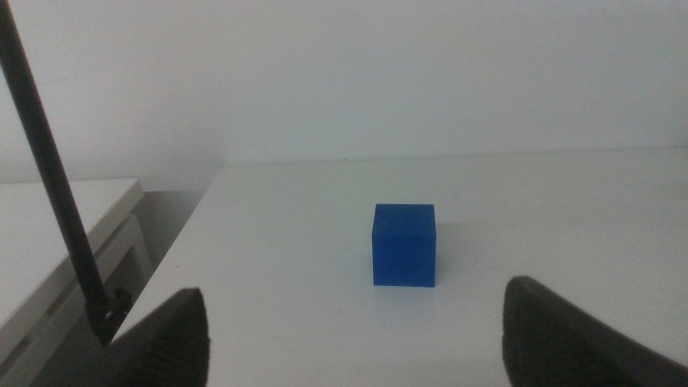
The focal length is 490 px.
Question: Need depth of the spot at pixel column 611, row 299 from the camera.
Answer: 14.8 inches

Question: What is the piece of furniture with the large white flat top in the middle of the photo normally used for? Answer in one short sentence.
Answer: It is normally used for putting things on or working at.

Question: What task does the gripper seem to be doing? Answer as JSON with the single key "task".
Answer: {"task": "reaching for a blue block"}

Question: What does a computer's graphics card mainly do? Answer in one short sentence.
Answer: It produces the images that are shown on the screen.

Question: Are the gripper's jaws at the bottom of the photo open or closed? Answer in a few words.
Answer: They are open.

Question: What is the distance between the camera and the blue cube at column 405, row 246?
Answer: 15.3 inches

Question: Determine whether the thin black rod at column 54, row 184 or the spot at pixel column 638, row 125 is closer to the camera.
Answer: the thin black rod at column 54, row 184

Question: Guess how far the low white shelf at column 28, row 231 is from the lens.
Answer: 20.8 inches

